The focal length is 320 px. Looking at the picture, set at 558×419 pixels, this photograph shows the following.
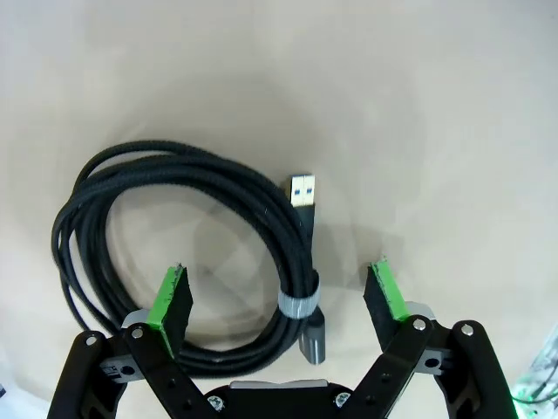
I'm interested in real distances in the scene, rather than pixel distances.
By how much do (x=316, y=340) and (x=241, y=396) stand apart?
7.5 cm

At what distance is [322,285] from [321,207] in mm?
41

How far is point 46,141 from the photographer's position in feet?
0.43

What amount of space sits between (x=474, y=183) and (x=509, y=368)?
17.0 cm

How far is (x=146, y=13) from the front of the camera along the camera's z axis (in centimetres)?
10.6

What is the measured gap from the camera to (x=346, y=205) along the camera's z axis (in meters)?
0.13

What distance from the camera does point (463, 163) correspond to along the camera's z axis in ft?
0.40

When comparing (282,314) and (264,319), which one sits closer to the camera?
(282,314)

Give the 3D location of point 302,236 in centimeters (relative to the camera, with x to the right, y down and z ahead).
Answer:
(1.0, 0.9, 12.3)

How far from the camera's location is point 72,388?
0.231 feet

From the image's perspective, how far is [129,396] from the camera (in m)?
0.21

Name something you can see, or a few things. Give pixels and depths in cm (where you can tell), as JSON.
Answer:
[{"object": "blue-tongued USB plug", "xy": [302, 187], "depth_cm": 13.0}, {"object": "coiled black cable", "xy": [140, 227]}]

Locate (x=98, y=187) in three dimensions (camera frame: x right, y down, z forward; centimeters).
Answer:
(-7.5, -1.1, 11.7)

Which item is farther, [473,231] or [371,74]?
[473,231]

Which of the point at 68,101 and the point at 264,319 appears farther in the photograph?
the point at 264,319

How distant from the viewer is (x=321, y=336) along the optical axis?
14.4 cm

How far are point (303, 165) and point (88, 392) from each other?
0.12m

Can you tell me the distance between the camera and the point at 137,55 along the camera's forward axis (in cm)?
11.3
